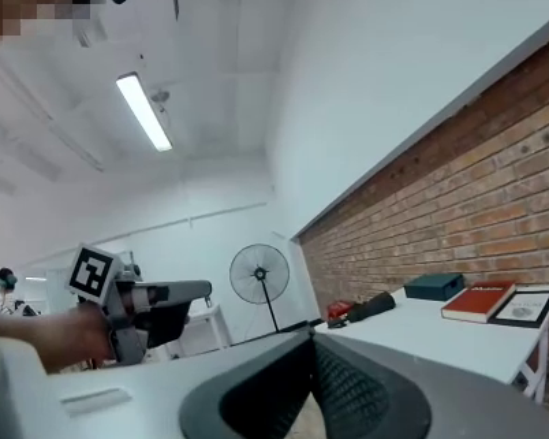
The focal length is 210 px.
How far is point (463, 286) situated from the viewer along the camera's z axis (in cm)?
61.6

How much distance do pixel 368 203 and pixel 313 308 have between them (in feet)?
7.832

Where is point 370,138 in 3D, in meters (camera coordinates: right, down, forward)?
(0.459, -0.406, 0.907)

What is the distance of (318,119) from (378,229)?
896 mm

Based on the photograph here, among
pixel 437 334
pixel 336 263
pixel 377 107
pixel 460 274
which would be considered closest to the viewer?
pixel 437 334

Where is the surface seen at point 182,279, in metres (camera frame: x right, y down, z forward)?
(-1.467, 0.916, 3.111)

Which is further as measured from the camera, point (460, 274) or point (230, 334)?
point (230, 334)

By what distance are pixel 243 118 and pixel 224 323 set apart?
3.068 m

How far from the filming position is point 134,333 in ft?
0.751

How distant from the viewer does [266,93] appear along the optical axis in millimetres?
2472

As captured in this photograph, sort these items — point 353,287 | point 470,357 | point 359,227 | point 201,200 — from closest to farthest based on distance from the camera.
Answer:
point 470,357 → point 359,227 → point 353,287 → point 201,200

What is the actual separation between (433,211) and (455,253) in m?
0.216

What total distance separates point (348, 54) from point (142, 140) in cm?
330.6

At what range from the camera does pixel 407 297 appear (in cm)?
81.6

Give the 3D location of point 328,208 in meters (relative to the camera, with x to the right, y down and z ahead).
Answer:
(0.452, -0.096, 1.693)

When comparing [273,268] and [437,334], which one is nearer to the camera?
[437,334]

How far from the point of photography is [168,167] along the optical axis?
11.434ft

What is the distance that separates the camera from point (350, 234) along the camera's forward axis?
1.589 meters

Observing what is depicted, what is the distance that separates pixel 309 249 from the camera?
2.811 metres

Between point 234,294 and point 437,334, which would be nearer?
point 437,334

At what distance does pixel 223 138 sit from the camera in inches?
127.99

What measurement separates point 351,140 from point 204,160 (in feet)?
9.971

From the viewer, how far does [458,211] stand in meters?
0.630
